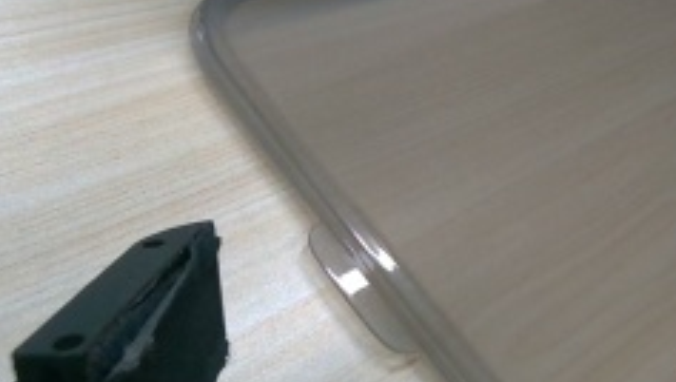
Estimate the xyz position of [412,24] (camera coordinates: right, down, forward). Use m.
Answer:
(0.030, -0.066, 0.244)

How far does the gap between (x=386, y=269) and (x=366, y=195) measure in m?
0.03

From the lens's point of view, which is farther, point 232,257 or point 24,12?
point 24,12

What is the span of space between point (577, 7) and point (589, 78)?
0.170ft

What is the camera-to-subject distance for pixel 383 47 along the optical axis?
0.23 metres

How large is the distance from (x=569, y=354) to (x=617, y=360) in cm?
1.6

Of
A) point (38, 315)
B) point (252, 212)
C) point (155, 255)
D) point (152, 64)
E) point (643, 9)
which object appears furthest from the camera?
point (643, 9)

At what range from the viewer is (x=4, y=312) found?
14.4 cm

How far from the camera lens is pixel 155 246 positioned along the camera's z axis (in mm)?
92

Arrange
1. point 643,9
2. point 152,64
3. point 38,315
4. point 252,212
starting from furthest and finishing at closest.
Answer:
1. point 643,9
2. point 152,64
3. point 252,212
4. point 38,315

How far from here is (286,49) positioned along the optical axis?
0.22 m

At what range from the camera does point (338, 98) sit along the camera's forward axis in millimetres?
209

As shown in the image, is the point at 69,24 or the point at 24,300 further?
the point at 69,24

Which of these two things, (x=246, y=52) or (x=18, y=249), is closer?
(x=18, y=249)

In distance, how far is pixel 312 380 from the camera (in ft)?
0.49

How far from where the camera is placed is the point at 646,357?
0.567ft

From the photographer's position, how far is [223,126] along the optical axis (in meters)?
0.19

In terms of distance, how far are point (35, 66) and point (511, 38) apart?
175 mm

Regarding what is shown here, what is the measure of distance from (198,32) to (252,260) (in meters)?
0.09

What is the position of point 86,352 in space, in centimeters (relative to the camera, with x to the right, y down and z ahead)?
(-2.5, 1.6, 6.4)

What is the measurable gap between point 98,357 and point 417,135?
0.15 metres

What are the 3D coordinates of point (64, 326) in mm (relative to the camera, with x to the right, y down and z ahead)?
(-29, 15, 70)

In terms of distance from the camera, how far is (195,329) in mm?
89
